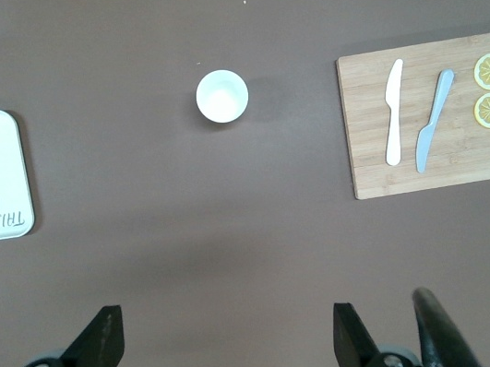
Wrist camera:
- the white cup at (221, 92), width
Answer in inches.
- 2.9in
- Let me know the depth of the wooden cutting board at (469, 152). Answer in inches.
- 23.3in
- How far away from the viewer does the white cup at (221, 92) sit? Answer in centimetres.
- 53.9cm
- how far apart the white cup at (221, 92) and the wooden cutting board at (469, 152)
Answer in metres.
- 0.420m
